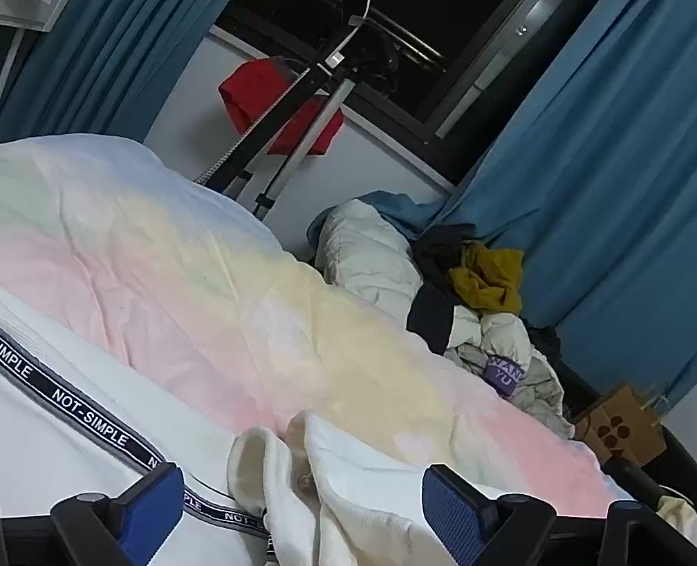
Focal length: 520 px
Which one is less deep in the scene, the surface at (99, 81) or the surface at (368, 57)?
surface at (368, 57)
What's the depth to the surface at (319, 226)? Give it in meters. No need to be exact. Digits only.
1.5
What's the camera's distance to the surface at (530, 440)? Give it in meters. No need to be exact. Digits only.
0.7
Depth estimate for the surface at (385, 45), please. Give it in meters. No need to be exact. Digits only.
1.2
